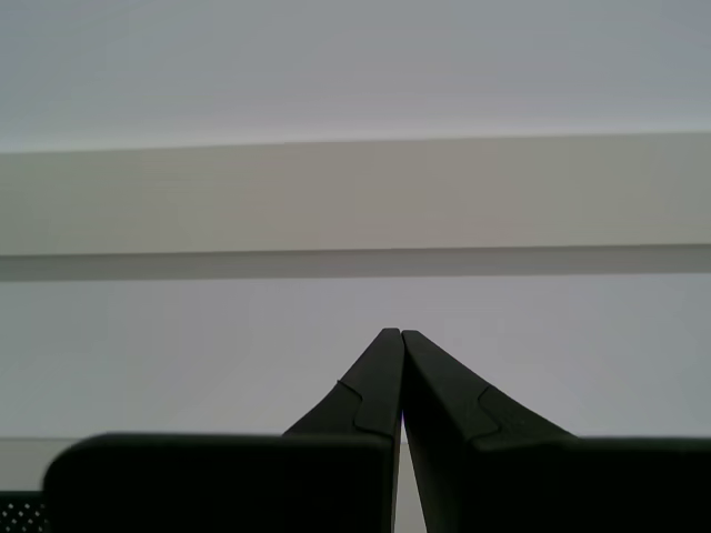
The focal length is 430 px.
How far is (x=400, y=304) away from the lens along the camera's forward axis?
508 millimetres

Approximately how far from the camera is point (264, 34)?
0.398 metres

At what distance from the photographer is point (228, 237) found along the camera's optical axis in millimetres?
455

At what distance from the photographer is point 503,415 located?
62mm

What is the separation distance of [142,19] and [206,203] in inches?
6.99

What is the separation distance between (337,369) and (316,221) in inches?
7.62

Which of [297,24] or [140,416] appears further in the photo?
[140,416]

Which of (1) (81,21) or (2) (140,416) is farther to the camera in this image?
(2) (140,416)

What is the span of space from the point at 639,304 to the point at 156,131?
1.859 feet

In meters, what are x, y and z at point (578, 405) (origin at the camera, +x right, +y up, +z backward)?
(0.272, -0.173, -0.539)

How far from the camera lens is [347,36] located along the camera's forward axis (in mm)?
397

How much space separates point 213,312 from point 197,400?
0.408ft

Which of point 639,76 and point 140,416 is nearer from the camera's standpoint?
point 639,76

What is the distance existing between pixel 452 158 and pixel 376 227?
10.2cm

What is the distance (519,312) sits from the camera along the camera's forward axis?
1.664 ft

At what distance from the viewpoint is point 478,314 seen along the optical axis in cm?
51.0

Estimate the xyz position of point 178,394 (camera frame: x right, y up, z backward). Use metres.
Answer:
(-0.236, -0.161, -0.545)

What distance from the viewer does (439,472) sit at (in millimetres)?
71

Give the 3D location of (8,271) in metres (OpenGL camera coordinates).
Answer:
(-0.425, -0.003, -0.509)

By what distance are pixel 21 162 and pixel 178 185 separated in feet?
0.528

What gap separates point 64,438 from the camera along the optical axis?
56.0 cm
